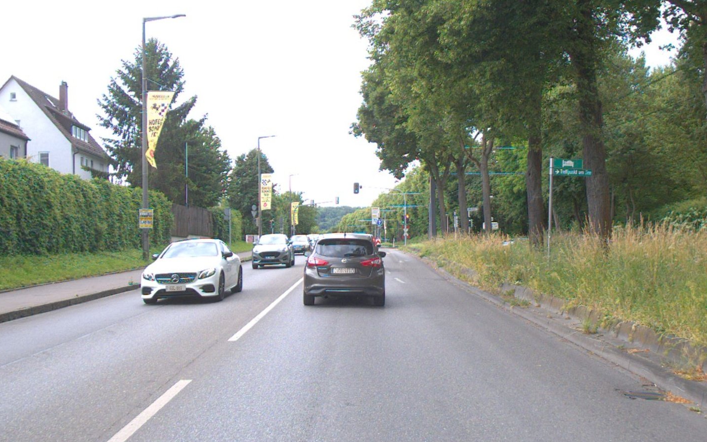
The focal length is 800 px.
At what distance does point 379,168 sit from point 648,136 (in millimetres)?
17408

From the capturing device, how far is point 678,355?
8.83 meters

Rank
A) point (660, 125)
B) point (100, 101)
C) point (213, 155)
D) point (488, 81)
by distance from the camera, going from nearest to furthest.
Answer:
point (488, 81) < point (660, 125) < point (100, 101) < point (213, 155)

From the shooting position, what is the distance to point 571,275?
534 inches

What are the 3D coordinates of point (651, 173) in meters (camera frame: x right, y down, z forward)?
(20.51, -3.13, 54.93)

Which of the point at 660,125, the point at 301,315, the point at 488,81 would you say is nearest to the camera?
the point at 301,315

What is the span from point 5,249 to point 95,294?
7.00 metres

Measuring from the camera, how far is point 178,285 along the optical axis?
18.8 meters

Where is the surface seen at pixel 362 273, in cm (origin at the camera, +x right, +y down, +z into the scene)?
(18, 104, 1654)

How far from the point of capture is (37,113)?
218 ft

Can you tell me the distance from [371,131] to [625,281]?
33.7 meters

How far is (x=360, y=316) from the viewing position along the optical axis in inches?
587

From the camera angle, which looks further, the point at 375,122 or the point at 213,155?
the point at 213,155

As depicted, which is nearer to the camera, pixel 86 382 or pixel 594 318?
pixel 86 382

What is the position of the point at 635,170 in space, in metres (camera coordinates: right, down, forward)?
(18.51, -3.16, 52.42)

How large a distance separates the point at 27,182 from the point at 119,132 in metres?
32.3

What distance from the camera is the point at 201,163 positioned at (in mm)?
73386

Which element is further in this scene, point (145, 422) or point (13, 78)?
point (13, 78)

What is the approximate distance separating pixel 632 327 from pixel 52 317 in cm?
1152

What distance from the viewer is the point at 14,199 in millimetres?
26687

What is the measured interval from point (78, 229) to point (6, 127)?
971 inches

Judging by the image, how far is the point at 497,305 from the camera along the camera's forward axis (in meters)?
18.0

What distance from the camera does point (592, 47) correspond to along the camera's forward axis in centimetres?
1830
